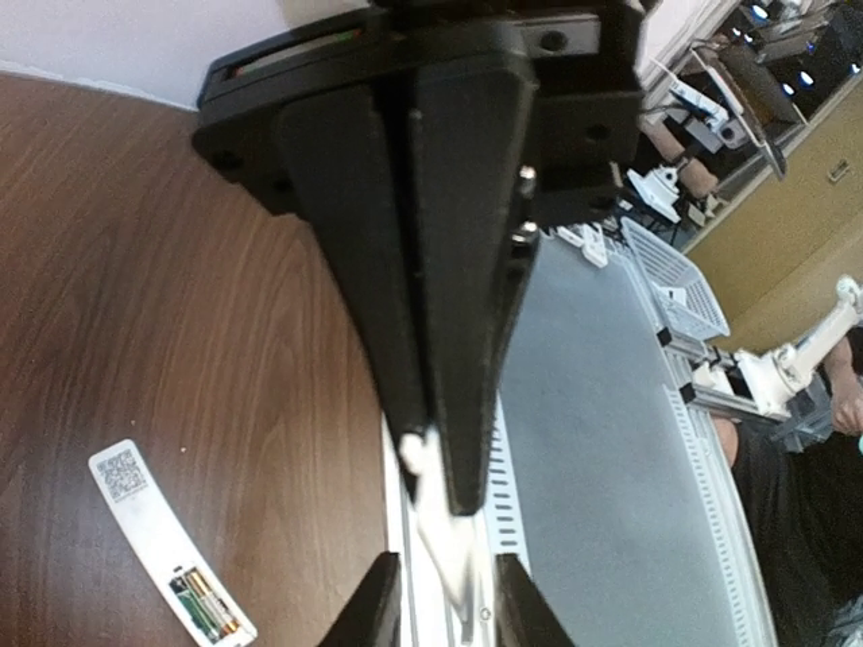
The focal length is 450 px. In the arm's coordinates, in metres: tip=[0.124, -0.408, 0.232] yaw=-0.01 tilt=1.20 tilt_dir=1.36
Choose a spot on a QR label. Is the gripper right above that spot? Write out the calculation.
QR label: pixel (124, 479)
Going straight down, the gripper lands at: (288, 622)
Error right in the picture: about -0.123 m
Error up in the picture: about 0.060 m
Picture right, in the arm's axes = (cos(yaw), sin(yaw)) = (cos(-0.01), sin(-0.01)) = (1.000, -0.010)
Picture up, in the arm's axes = (-sin(yaw), cos(yaw)) = (0.010, 1.000)
Move = error right * picture right + error up * picture up = -0.123 * (1.000, -0.010) + 0.060 * (0.010, 1.000) = (-0.122, 0.061) m
New position = tip + move = (0.124, -0.408) + (-0.122, 0.061) = (0.002, -0.347) m
Distance to move = sqrt((-0.122)^2 + 0.061^2) = 0.136 m
Lined up (within 0.02 m)? 0.136 >= 0.02, so no
